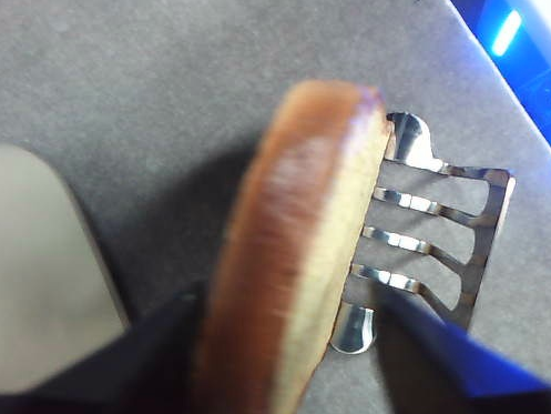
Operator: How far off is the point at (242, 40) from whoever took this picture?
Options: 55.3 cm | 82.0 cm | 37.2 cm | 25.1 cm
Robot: 25.1 cm
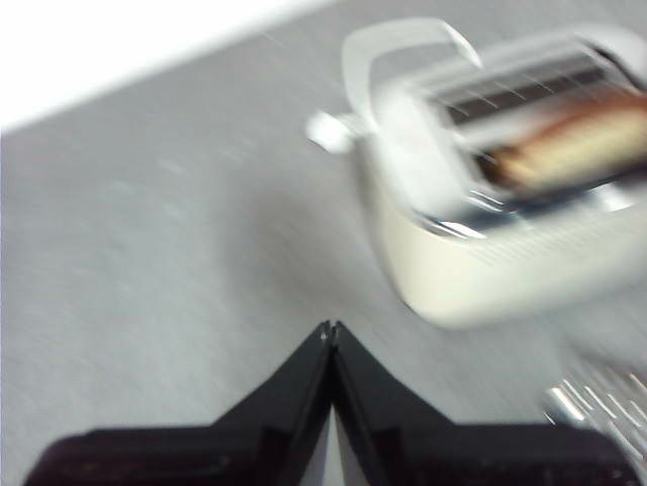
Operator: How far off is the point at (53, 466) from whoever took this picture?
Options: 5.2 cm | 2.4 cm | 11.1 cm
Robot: 5.2 cm
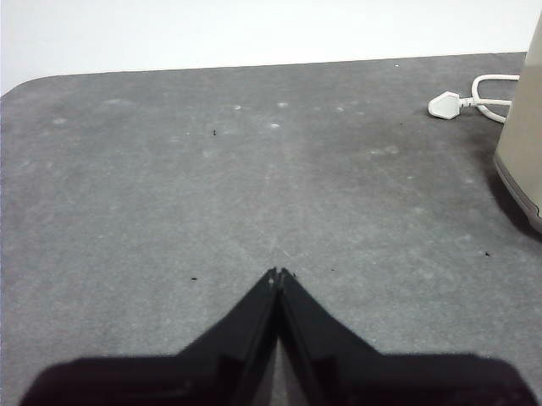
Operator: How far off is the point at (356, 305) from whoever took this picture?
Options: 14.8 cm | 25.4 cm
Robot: 25.4 cm
